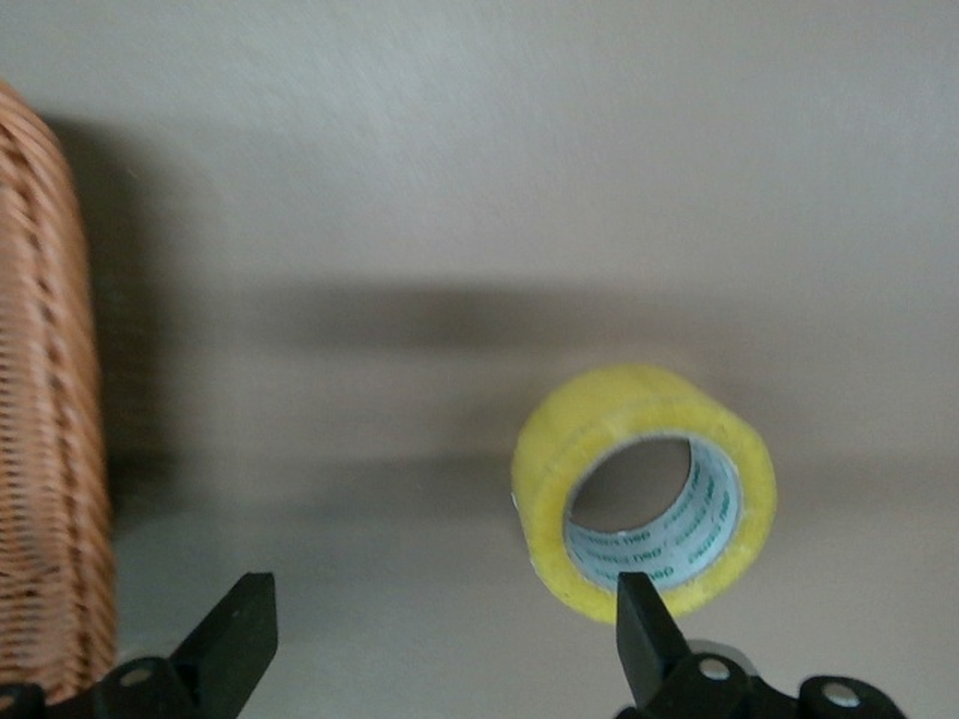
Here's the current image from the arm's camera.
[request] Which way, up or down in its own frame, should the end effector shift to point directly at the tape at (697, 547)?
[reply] down
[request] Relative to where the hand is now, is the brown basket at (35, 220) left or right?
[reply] left
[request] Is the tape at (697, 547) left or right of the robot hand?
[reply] right
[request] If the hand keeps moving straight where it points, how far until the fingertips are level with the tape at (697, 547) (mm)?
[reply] 101 millimetres
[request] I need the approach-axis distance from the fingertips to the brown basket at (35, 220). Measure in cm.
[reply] 1.7 centimetres
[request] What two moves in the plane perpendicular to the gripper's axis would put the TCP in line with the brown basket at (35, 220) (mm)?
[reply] left: 124 millimetres and up: 105 millimetres
